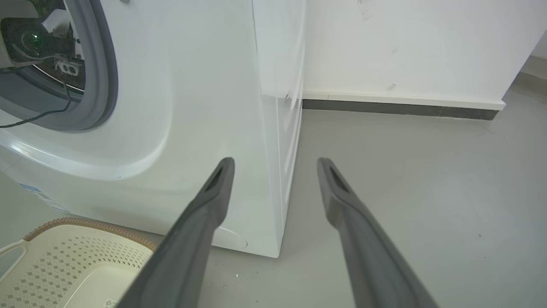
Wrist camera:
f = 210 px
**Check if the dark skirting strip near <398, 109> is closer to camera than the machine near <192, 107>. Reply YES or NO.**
NO

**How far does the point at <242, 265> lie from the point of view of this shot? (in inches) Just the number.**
17.0

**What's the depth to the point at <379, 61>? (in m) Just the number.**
0.666

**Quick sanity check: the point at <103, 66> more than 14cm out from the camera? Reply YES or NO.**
YES

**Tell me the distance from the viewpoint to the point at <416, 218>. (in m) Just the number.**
0.485

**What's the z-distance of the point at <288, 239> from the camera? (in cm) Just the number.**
46.8

